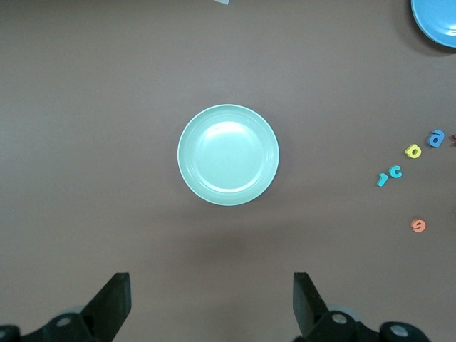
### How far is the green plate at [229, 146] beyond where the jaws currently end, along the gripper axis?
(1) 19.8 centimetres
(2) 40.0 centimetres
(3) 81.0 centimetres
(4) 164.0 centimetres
2

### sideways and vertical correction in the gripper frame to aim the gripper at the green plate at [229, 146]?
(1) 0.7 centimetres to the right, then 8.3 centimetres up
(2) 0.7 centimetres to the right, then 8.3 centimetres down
1

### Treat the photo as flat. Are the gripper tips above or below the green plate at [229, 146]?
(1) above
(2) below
2

